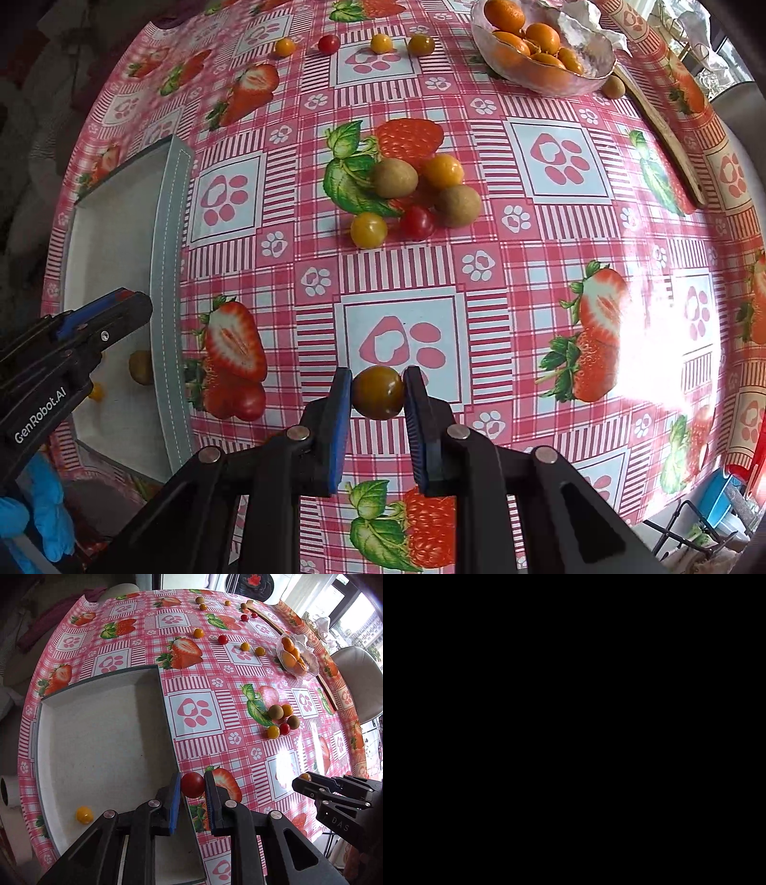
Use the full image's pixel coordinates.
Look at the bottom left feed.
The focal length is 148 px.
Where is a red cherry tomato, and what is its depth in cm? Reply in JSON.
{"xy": [192, 784], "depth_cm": 10.9}
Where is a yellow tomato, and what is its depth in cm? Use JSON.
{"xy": [84, 814], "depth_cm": 12.6}
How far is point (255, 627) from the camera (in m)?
0.298
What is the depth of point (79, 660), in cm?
20.3
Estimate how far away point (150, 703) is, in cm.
19.7
